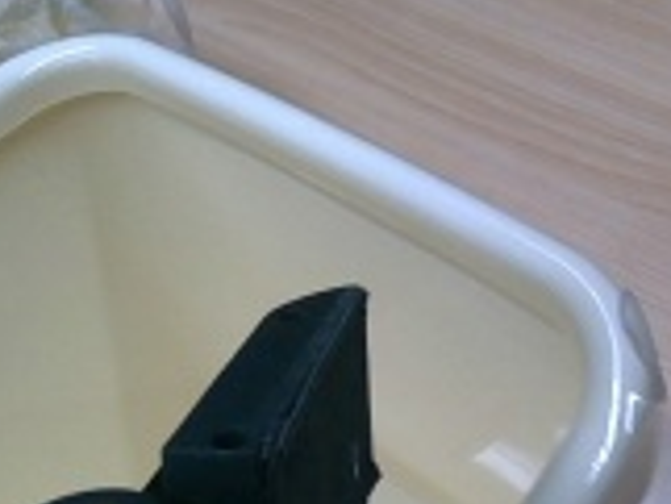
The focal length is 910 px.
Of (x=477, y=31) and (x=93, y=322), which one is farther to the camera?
(x=477, y=31)

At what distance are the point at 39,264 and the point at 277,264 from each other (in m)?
0.057

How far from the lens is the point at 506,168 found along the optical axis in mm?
369

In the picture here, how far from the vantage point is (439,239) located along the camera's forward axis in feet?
0.495

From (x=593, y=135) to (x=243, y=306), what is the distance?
0.669ft

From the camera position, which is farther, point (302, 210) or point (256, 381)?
point (302, 210)

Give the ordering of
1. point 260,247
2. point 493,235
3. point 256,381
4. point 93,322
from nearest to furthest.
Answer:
point 256,381 < point 493,235 < point 260,247 < point 93,322

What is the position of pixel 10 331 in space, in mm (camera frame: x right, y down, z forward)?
(-72, 18, 225)

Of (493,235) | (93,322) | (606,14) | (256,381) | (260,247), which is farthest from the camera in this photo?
(606,14)

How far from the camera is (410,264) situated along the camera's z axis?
165mm

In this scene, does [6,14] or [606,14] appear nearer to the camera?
[6,14]

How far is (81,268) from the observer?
0.754ft

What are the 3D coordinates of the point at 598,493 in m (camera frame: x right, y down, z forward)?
(0.033, 0.031, 0.110)

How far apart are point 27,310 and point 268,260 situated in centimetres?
6.0

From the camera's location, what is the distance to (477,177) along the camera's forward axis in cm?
37.0

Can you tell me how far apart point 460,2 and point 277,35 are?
0.303 ft

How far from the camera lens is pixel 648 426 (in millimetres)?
117

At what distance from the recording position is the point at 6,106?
0.671 feet

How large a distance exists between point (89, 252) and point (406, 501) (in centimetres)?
11.5

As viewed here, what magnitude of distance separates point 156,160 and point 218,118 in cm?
3.0

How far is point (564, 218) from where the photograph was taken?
0.344 metres

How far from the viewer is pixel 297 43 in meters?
0.460

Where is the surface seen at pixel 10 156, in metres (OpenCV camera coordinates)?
(-0.066, -0.020, 0.210)
